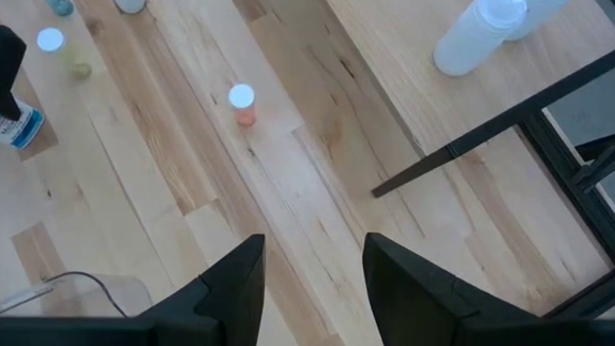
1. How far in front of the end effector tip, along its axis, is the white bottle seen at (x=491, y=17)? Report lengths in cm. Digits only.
14.3
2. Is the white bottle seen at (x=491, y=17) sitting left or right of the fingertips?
right
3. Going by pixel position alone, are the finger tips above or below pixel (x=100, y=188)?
below
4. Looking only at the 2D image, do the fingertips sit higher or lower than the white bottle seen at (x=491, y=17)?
lower
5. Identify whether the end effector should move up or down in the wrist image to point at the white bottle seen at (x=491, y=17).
up
